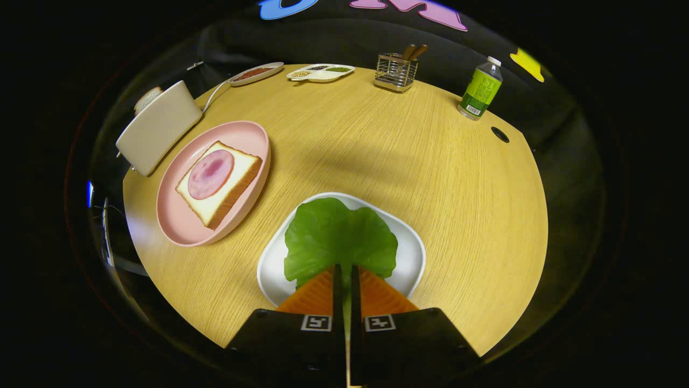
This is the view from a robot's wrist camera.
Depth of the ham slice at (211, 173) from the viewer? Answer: The ham slice at (211, 173) lies at roughly 18cm from the camera.
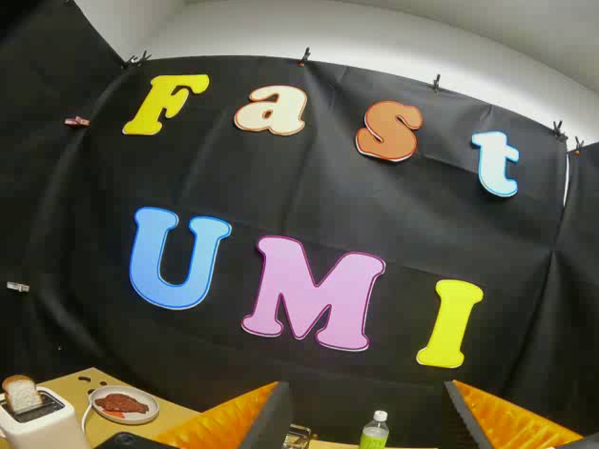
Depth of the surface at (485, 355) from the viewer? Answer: The surface at (485, 355) lies at roughly 73cm from the camera.
